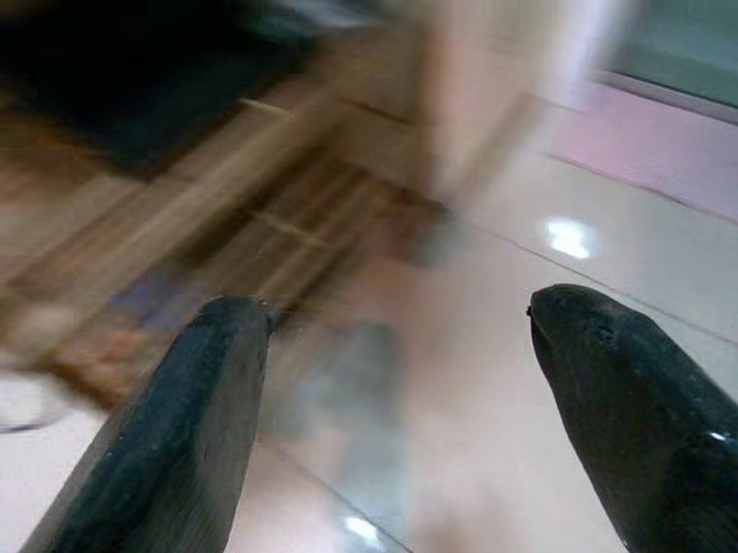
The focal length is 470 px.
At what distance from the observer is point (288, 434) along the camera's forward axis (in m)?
0.796

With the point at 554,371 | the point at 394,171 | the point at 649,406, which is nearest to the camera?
the point at 649,406

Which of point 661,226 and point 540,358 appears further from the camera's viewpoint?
point 661,226

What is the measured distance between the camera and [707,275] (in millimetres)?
900

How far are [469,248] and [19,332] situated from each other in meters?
0.790

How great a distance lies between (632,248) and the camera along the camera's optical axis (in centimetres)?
94.6

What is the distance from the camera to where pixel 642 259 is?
928mm

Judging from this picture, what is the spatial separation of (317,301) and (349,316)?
4.67 inches

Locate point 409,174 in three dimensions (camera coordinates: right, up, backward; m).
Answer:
(0.076, 0.168, -0.826)

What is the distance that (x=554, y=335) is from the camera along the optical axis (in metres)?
0.089

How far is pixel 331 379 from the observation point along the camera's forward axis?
837mm

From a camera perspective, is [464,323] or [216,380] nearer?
[216,380]

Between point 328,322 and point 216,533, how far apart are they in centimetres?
77.9

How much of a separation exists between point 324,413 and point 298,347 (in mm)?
124

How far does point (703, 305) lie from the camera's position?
863mm

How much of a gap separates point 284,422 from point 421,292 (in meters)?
0.347

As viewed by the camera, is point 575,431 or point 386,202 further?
point 386,202

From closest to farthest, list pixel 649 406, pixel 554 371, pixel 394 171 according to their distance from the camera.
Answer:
pixel 649 406 < pixel 554 371 < pixel 394 171

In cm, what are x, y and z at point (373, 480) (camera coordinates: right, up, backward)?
(1.0, -33.8, -74.6)

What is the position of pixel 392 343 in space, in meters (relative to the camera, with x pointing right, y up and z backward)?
(0.047, -0.137, -0.861)

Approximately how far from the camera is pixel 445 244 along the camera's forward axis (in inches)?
37.97

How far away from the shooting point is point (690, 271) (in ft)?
2.979
